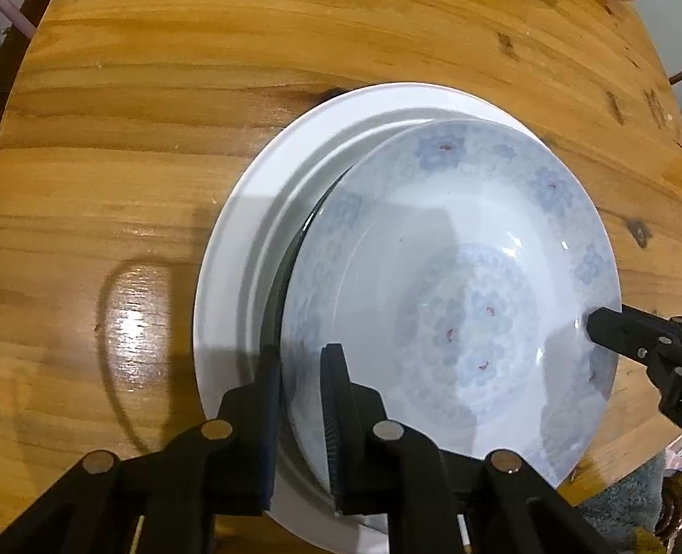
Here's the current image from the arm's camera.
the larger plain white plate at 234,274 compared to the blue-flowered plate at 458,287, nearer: the larger plain white plate
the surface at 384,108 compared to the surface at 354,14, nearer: the surface at 384,108
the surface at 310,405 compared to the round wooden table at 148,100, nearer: the surface at 310,405
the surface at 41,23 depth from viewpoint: 125 mm
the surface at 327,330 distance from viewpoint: 136 mm
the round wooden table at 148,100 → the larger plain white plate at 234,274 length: 93 mm
